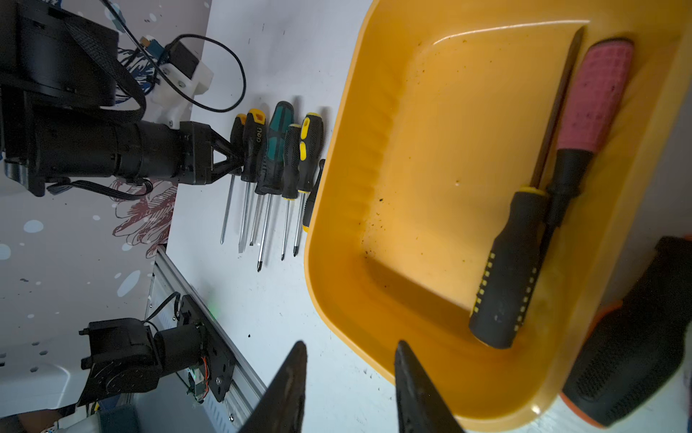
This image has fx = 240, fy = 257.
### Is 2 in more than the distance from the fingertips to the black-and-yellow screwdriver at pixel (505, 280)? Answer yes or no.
no

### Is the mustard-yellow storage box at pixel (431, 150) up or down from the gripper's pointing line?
up

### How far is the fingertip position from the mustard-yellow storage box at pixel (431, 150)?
6.4 in

